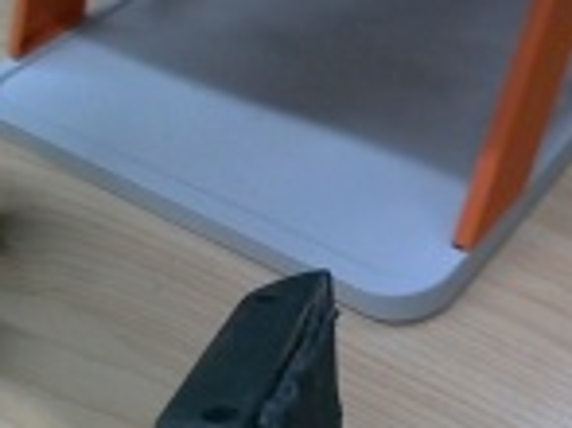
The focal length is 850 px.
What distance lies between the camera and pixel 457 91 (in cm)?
34.4

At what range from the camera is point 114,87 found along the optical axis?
38.8 cm

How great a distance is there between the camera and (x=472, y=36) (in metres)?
0.37

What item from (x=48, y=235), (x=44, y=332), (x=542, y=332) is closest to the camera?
(x=542, y=332)

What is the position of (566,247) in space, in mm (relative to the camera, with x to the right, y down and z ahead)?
(98, 11, 285)

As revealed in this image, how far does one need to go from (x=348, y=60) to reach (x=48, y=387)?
0.18m

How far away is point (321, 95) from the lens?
358 mm

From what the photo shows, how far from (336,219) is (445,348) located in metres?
0.06

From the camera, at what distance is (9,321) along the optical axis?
310 mm

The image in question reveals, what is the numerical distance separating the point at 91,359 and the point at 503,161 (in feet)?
0.49

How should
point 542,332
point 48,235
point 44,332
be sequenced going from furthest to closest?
point 48,235, point 44,332, point 542,332

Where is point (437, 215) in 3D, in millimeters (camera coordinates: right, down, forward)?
(53, 1, 291)

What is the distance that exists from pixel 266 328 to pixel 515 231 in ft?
0.73

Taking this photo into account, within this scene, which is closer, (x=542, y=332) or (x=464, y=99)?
(x=542, y=332)

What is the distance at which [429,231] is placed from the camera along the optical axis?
286mm

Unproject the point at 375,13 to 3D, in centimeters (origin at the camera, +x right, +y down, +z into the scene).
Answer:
(4.3, -9.3, 39.9)

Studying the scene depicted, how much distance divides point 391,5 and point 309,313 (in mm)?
328

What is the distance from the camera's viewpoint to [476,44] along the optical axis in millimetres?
366

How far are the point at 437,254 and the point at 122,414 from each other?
110mm

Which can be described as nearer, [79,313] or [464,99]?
[79,313]

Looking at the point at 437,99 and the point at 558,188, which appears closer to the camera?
the point at 558,188

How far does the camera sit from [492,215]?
0.27 m

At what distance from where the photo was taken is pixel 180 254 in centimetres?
31.8
